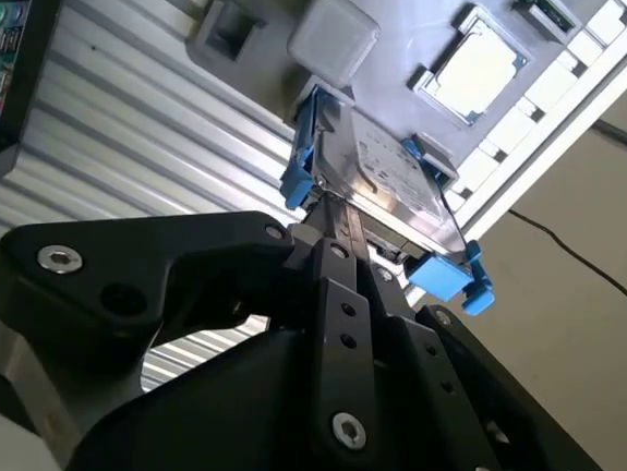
- Along the optical axis, what's the offset from the spot at pixel (363, 467) to the spot at pixel (7, 36)? Measure in centimetres.
= 20.7
- How far off is the spot at pixel (168, 34) from whoever took this picture? Measure in centimetres.
= 29.6
- Looking at this photo, is the spot at pixel (289, 140) or the disk @ (382, 170) farther from where the picture was taken?
= spot at pixel (289, 140)
